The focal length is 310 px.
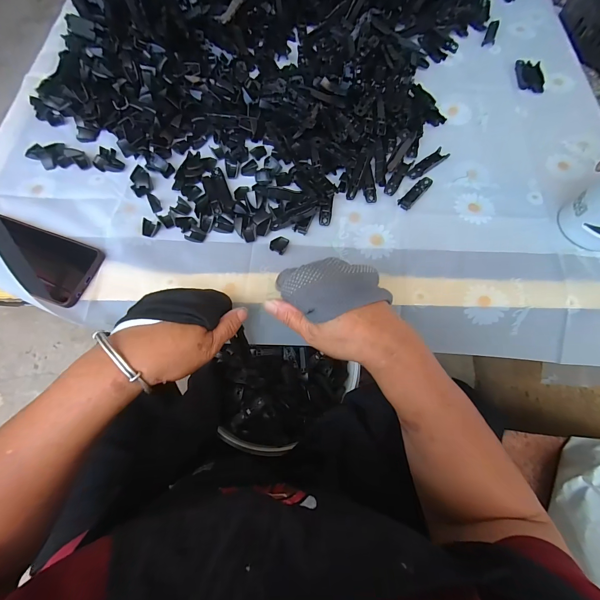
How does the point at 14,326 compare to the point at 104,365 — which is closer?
the point at 104,365

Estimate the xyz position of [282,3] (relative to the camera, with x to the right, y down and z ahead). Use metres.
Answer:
(-0.029, -0.493, 0.510)

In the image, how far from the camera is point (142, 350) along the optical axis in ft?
0.795

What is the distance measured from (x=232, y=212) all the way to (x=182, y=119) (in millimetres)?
177

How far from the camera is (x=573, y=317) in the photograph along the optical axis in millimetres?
339

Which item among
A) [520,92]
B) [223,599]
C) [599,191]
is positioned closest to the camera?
[223,599]

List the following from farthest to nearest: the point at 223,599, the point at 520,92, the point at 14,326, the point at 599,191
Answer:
1. the point at 14,326
2. the point at 520,92
3. the point at 599,191
4. the point at 223,599

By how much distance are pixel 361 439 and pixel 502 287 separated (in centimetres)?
24.4

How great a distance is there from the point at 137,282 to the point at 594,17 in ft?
3.074

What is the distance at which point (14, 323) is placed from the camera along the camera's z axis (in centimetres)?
79.7

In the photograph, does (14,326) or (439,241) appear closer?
(439,241)

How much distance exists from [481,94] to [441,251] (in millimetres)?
283

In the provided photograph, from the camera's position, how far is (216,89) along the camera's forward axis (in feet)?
1.358

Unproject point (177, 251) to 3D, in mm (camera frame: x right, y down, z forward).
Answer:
(-151, -59, 376)

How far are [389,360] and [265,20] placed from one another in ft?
1.876

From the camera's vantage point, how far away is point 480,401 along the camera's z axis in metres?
0.795

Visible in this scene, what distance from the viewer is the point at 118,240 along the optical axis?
0.375 meters

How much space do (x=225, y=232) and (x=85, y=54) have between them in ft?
1.200

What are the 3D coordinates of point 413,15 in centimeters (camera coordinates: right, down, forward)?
(18.6, -46.7, 50.4)

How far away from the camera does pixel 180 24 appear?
0.449 metres

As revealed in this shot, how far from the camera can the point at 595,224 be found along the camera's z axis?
34.1 cm

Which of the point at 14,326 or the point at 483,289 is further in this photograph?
the point at 14,326

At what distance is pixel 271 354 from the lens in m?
0.543
